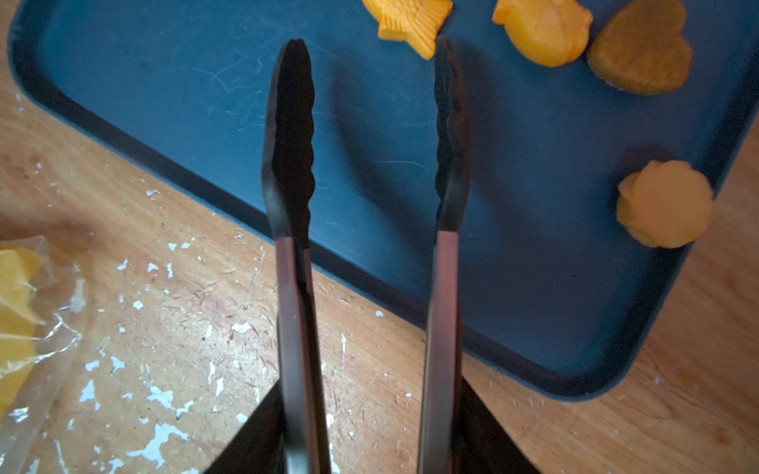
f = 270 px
### What lateral offset separates the blue tray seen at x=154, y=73 from the gripper's fingertips?
Around 12.9 cm to the left.

### gripper pushed 5 cm where it points... still short of the blue tray? (Y/N)
Y

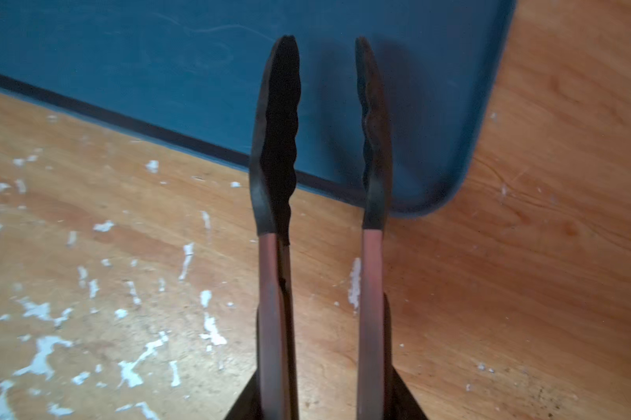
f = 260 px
### What lateral offset separates the blue tray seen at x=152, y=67 from the gripper's fingertips?
Around 10.3 cm to the left.

### gripper pushed 20 cm where it points... still short of the blue tray? (Y/N)
N

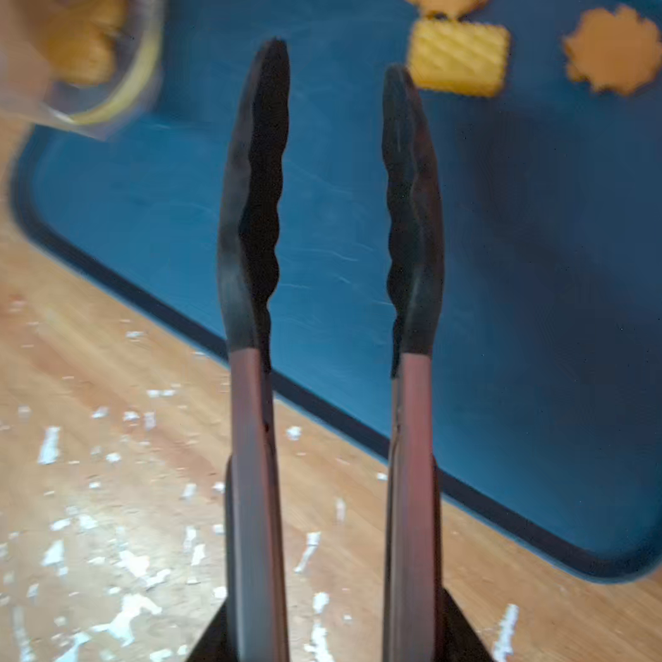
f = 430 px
### What lateral offset separates the yellow rectangular cookie from the gripper's fingertips?
Around 5.7 cm to the right.

### gripper pushed 10 cm where it points... still short of the yellow rectangular cookie? (Y/N)
Y

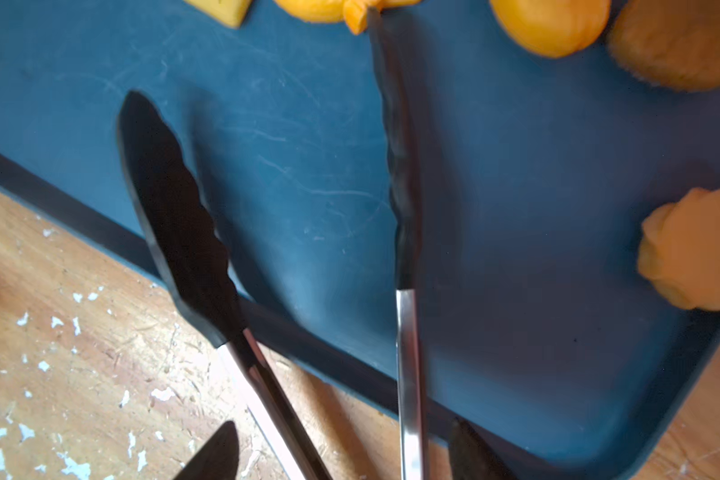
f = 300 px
### What lateral offset separates the blue tray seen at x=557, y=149 from the gripper's fingertips?
Around 8.8 cm to the right.

### gripper pushed 5 cm where it points... still short of the blue tray? (Y/N)
Y

